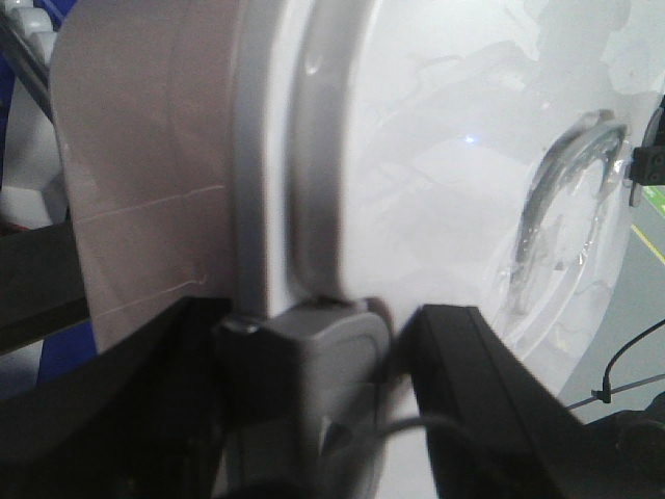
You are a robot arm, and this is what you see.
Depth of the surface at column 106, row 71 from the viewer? About 10.4 centimetres
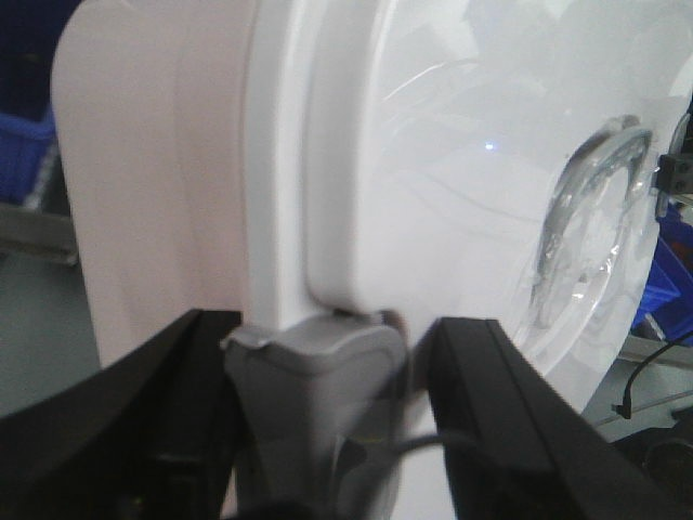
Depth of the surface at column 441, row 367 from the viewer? About 10.5 centimetres
